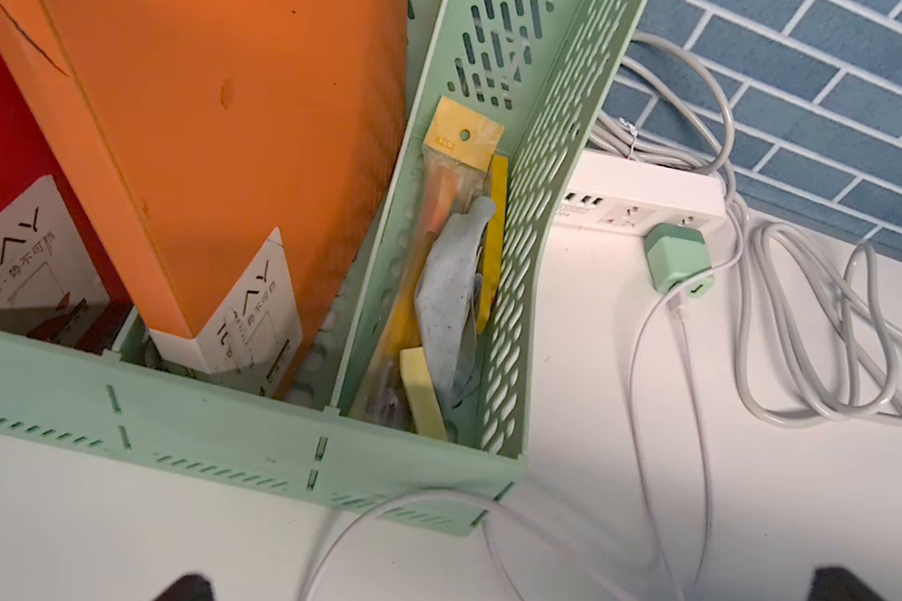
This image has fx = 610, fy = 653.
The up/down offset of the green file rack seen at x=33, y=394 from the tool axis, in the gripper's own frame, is 0.073 meters down.
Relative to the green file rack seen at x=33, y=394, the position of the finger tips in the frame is lower.
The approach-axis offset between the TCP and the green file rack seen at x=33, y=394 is 0.125 meters.
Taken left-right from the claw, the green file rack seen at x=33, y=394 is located 0.186 meters to the left.
